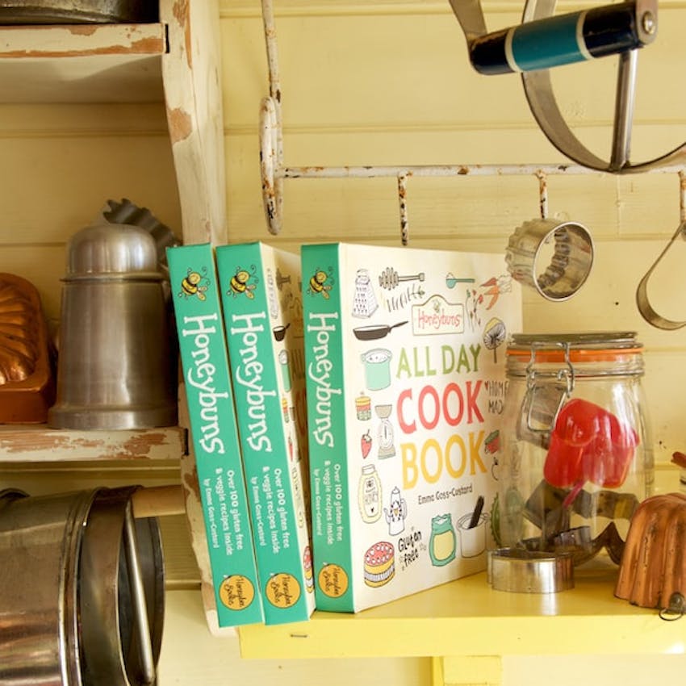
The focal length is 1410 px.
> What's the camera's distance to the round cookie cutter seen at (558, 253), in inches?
41.0 inches
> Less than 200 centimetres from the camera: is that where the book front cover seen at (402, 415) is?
Yes
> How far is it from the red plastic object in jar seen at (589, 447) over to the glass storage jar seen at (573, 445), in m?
0.011 metres
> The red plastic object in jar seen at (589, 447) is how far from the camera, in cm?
97.3 centimetres
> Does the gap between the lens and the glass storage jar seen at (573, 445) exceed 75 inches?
No
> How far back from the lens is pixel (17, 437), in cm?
96.7 centimetres
